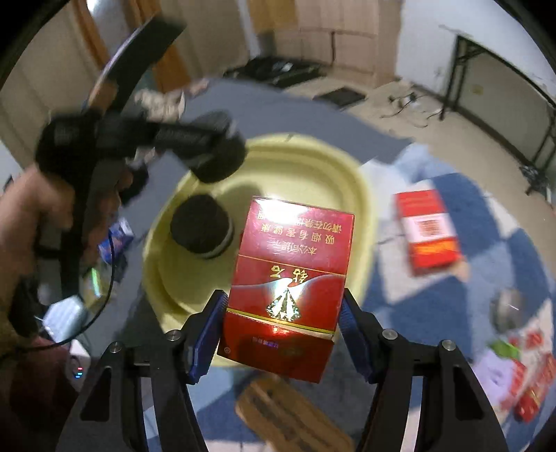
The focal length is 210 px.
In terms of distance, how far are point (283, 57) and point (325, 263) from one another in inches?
89.18

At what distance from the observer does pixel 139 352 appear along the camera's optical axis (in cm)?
6.4

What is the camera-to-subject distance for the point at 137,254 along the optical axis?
0.291 m

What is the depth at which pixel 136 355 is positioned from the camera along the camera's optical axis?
0.205 ft

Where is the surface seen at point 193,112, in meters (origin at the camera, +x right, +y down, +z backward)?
(-0.244, -0.348, -0.492)

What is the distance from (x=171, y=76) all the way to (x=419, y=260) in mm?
1997

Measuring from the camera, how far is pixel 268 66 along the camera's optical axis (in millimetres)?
1341

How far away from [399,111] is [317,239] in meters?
1.549

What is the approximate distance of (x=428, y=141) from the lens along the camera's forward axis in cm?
96.1

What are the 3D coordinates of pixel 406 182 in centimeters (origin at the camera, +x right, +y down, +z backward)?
(18.8, -8.0, -27.0)

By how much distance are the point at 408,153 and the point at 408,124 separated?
3.637ft

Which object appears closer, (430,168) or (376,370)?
(376,370)

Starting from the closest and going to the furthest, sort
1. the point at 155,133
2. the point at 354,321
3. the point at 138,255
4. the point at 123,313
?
the point at 354,321 < the point at 155,133 < the point at 123,313 < the point at 138,255

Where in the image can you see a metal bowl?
(509, 309)

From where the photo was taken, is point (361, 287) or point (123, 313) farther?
point (123, 313)

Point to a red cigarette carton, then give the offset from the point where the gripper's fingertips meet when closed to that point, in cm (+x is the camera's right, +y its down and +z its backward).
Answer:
[288, 278], offset (0.3, -1.6, 2.8)

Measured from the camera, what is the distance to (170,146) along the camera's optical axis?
0.528ft

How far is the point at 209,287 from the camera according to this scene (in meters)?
0.235

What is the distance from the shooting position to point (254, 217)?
0.110 m

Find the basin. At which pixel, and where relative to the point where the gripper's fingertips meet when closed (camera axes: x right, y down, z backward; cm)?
[312,153], offset (4.4, -15.1, -14.7)
